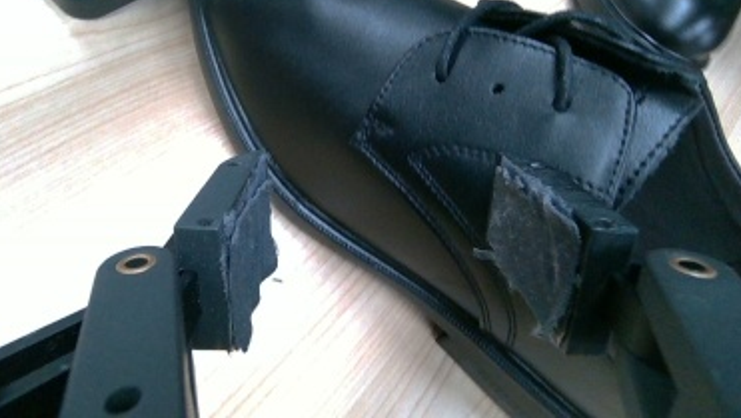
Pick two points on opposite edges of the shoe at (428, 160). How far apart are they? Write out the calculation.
Actual span ≈ 10.6 cm
Endpoints: (347, 247), (567, 13)
Span in the image = √((567 − 347)² + (247 − 13)²) = 321 px
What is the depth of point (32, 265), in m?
0.153
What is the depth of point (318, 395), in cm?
15.9
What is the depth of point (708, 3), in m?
0.252
